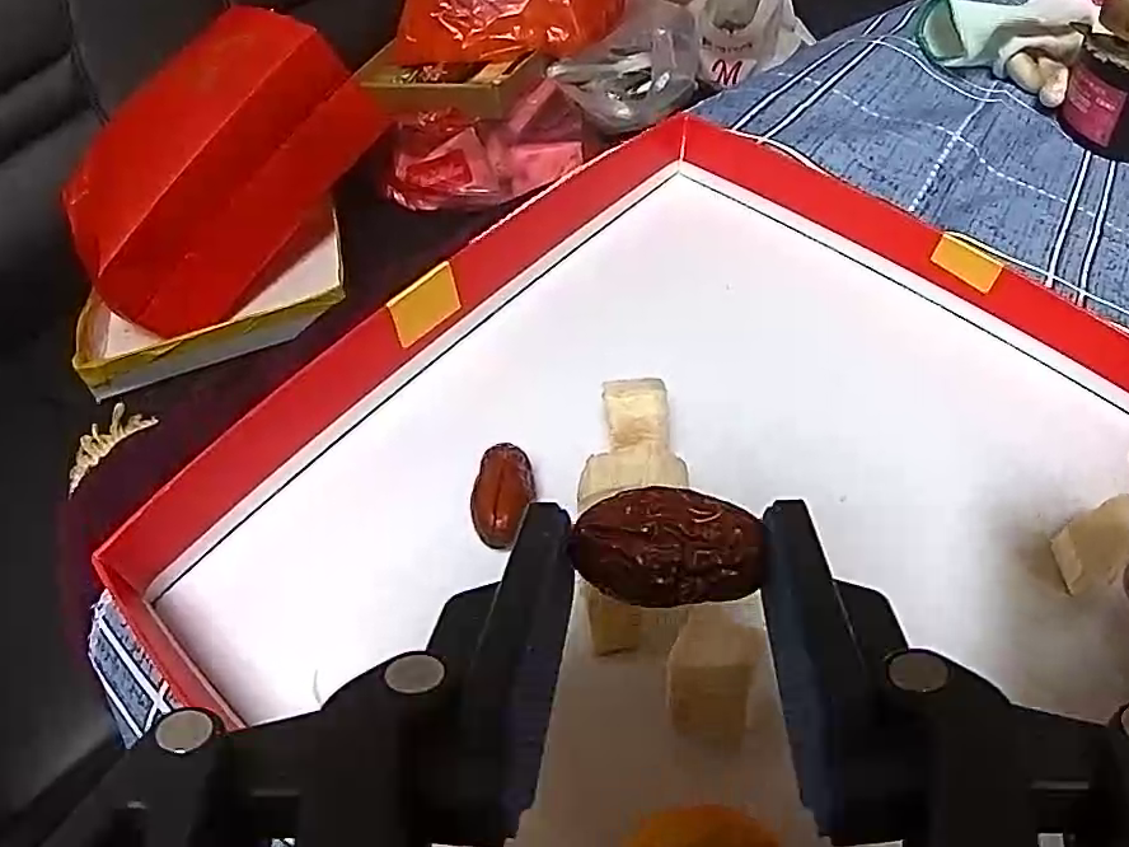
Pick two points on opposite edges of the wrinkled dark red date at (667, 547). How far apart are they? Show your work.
Real size: about 1.8 cm
Endpoints: (667, 487), (667, 607)
Size in the image = 607 - 487 = 120 px
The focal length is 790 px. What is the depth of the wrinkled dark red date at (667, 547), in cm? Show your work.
Depth = focal length * real size / size in the image = 790 * 1.8 / 120 = 11.8 cm
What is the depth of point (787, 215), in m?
0.30
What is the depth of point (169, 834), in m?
0.05
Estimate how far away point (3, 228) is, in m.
0.64
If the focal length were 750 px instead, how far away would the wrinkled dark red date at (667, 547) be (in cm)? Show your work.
Depth = focal length * real size / size in the image = 750 * 1.8 / 120 = 11.2 cm
